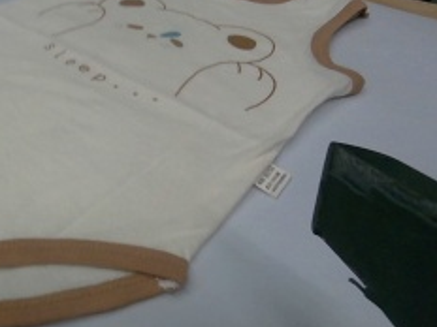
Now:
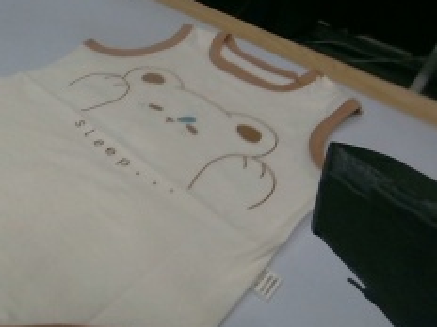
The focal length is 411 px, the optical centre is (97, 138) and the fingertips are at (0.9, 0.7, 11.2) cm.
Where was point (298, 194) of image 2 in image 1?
[303, 92]
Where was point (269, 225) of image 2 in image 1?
[271, 123]
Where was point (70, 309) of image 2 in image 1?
[34, 222]
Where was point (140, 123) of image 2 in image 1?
[117, 41]
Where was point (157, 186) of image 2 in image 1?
[138, 97]
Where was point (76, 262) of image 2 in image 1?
[42, 175]
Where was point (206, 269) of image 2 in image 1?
[199, 171]
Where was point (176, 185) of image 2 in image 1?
[160, 94]
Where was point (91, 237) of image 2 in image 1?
[61, 150]
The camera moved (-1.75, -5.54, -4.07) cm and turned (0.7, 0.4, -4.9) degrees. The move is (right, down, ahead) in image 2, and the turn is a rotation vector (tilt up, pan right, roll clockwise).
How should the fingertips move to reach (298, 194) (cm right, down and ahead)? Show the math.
Match in image 1: (303, 92)
Lens distortion: small
Without the rotation = (303, 92) rotated by (-0.7, -0.4, 4.9) degrees = (302, 115)
Disparity in y = 115 - 194 = -79 px
Pixels from centre = 115 - 138 = -23 px
Depth = (focal length * move down - pixels from centre * move ahead) / disparity = (411 * (-5.54) - (-23) * (-4.07)) / (-79) = (-2276.94 - 93.61) / (-79) = -2370.55 / (-79) = 30.0 cm
Right of the camera = (x - centre x) * depth / focal length = (298 - 97) * 30.0 / 411 = 14.7 cm
Down from the camera = (y - centre y) * depth / focal length = (194 - 138) * 30.0 / 411 = 4.1 cm
From the fingertips = (right, down, depth) - fingertips = (14.7, 4.1, 30.0) - (0.9, 0.7, 11.2) = (13.8, 3.4, 18.8) cm
Would closing now pinch that exact spot? no
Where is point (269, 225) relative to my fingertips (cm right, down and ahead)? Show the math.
Match in image 1: (271, 123)
Lens distortion: small
Without the rotation = (271, 123) rotated by (-0.7, -0.4, 4.9) degrees = (268, 143)
Disparity in y = 143 - 225 = -82 px
Pixels from centre = 143 - 138 = 5 px
Depth = (focal length * move down - pixels from centre * move ahead) / disparity = (411 * (-5.54) - 5 * (-4.07)) / (-82) = (-2276.94 - (-20.35)) / (-82) = -2256.59 / (-82) = 27.5 cm
Right of the camera = (x - centre x) * depth / focal length = (269 - 97) * 27.5 / 411 = 11.5 cm
Down from the camera = (y - centre y) * depth / focal length = (225 - 138) * 27.5 / 411 = 5.8 cm
From the fingertips = (right, down, depth) - fingertips = (11.5, 5.8, 27.5) - (0.9, 0.7, 11.2) = (10.6, 5.1, 16.3) cm
Would closing now pinch that exact spot? no
